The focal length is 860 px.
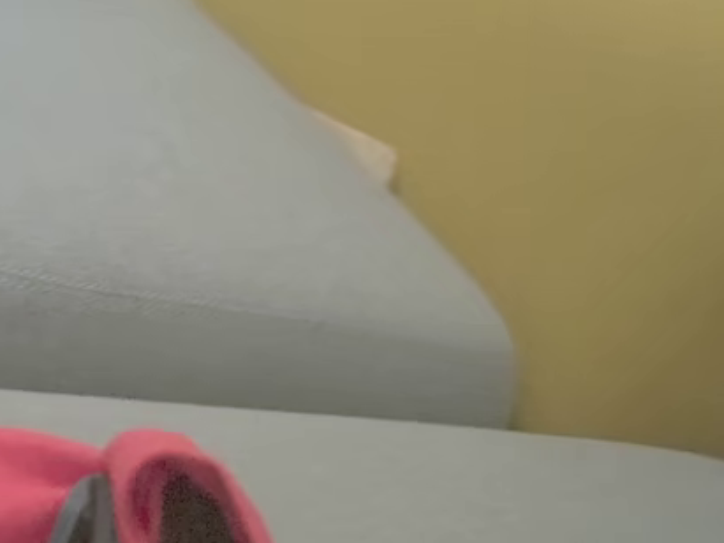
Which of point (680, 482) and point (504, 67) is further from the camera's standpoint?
point (504, 67)

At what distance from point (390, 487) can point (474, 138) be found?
0.619 m

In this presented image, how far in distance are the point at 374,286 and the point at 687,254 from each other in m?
0.257

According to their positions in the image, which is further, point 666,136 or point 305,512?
point 666,136

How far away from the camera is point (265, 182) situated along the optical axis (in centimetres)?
72.9

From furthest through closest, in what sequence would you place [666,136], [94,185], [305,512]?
[666,136] → [94,185] → [305,512]

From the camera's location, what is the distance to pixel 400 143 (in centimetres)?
105.4

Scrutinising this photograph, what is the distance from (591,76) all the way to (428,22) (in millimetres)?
249

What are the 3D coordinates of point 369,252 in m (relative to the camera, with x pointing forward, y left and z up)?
(0.739, -0.003, 0.014)

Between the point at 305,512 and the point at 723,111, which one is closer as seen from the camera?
the point at 305,512

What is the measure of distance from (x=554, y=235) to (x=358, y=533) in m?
0.557

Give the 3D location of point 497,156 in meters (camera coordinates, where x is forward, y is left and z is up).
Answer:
(0.940, -0.126, 0.109)

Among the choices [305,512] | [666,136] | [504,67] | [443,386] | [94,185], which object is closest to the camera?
[305,512]

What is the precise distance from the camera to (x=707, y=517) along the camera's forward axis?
560mm

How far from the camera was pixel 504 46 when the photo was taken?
0.972 metres

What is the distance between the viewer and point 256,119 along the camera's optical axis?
878 mm

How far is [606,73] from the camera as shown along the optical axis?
87.1cm

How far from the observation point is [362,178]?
932 millimetres

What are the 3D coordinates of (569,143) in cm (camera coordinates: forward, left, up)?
(88.1, -18.0, 11.0)

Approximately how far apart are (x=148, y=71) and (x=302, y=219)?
0.236 metres

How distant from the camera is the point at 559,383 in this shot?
82.6 cm

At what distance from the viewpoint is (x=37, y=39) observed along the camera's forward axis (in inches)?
30.12

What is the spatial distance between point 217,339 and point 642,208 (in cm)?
40.6
